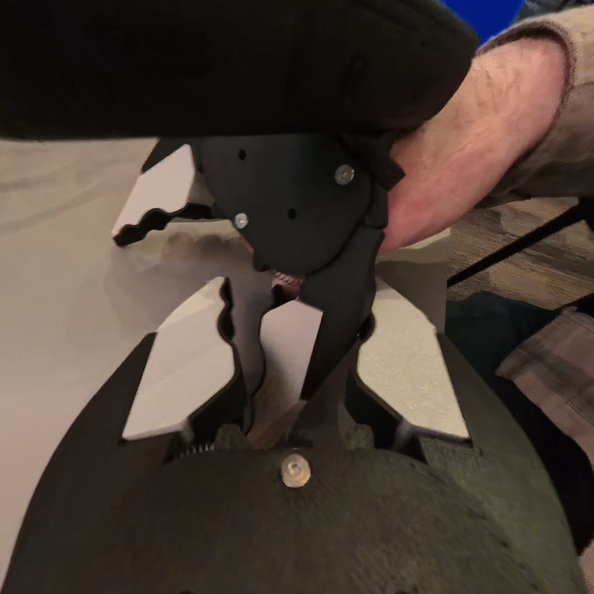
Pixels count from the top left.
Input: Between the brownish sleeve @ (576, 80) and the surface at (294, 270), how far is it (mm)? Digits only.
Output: 122
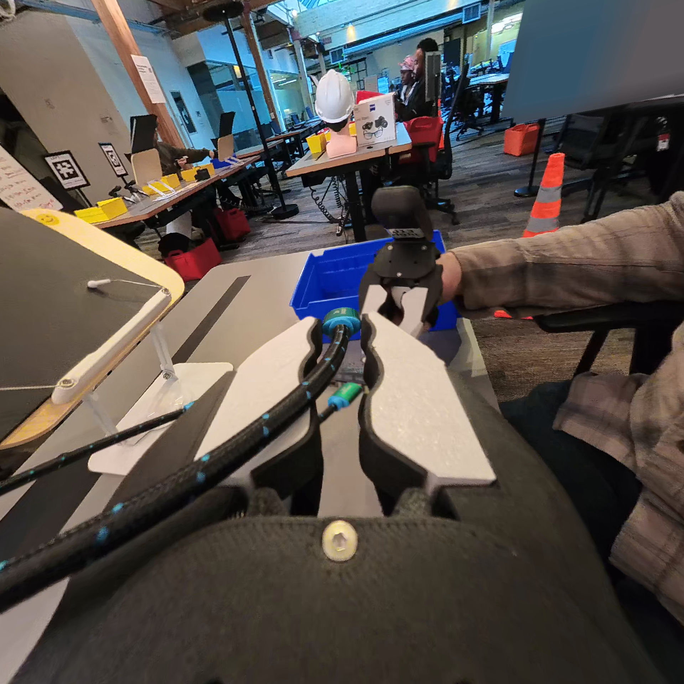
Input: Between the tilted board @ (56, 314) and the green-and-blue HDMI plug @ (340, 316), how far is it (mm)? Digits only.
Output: 426
